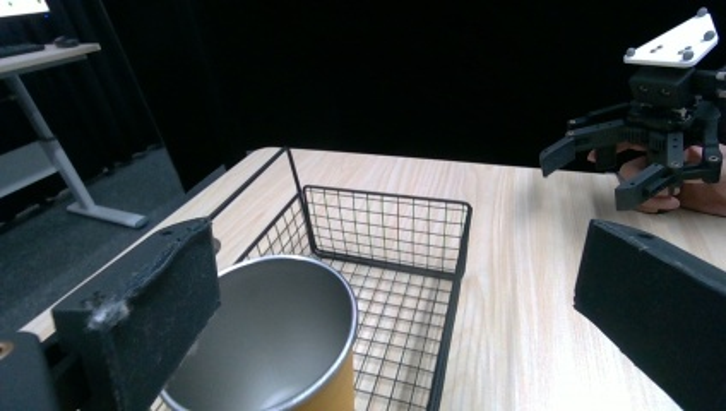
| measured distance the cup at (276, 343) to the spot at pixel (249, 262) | 5.3 cm |
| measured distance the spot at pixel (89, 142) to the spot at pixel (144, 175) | 33.9 cm |
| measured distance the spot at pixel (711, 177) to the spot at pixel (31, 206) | 261.3 cm |
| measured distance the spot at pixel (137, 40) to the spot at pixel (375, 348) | 133.9 cm |
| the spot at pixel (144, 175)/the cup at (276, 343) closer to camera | The cup at (276, 343) |
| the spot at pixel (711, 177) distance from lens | 27.4 cm |
